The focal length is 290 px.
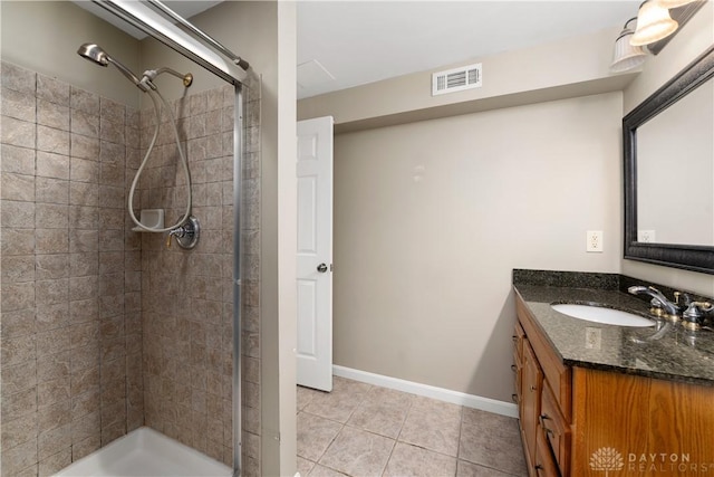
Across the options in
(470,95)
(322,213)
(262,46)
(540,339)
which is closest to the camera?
(540,339)

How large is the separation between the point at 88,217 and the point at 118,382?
36.0 inches

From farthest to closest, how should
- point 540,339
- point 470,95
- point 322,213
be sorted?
point 322,213 → point 470,95 → point 540,339

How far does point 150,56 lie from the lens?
1630mm

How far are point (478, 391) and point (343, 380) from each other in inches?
41.5

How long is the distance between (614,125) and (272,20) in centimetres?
197

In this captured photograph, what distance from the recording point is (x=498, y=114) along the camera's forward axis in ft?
6.48

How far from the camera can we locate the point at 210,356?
56.8 inches

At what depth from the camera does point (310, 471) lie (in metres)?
1.47

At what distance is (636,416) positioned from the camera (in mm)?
713

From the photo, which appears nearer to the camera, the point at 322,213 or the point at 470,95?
the point at 470,95

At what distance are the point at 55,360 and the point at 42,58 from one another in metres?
1.40

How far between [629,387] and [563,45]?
1.82 m

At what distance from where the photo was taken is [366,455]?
159 centimetres

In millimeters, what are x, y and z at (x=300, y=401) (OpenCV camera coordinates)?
(-413, 1195, 2119)

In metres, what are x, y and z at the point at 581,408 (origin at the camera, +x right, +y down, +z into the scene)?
(0.58, 0.44, 0.75)

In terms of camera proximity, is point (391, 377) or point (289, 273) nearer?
point (289, 273)

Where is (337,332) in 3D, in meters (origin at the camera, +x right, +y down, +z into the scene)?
(-0.17, 0.82, 2.53)

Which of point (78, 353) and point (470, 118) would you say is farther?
point (470, 118)

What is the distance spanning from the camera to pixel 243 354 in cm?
135

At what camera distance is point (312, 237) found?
7.43 ft

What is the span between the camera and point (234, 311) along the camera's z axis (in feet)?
4.38

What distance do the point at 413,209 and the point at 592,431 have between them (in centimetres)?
167
